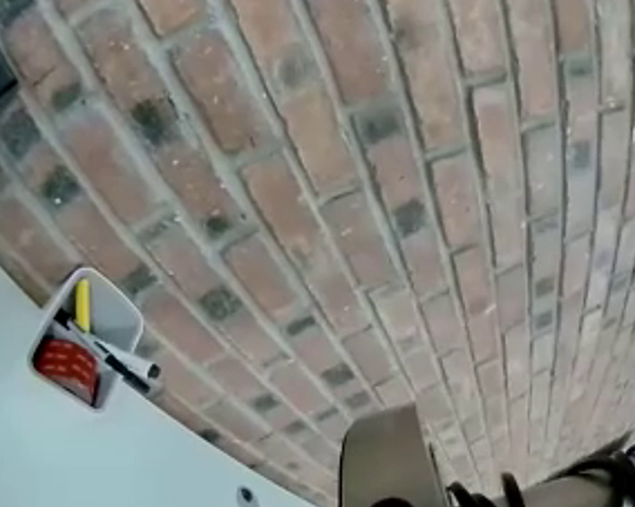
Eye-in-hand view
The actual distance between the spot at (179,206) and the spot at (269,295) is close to 5.2 in.
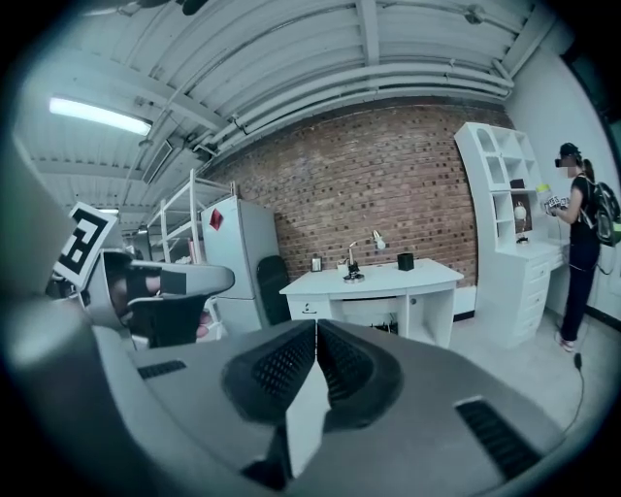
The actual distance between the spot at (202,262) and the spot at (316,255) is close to 46.2 in.
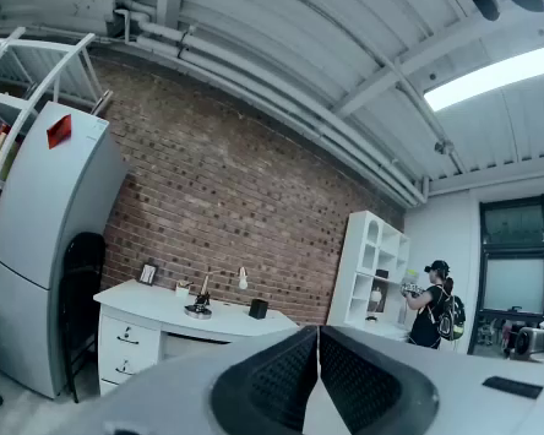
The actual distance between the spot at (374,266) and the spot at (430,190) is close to 67.2 in.
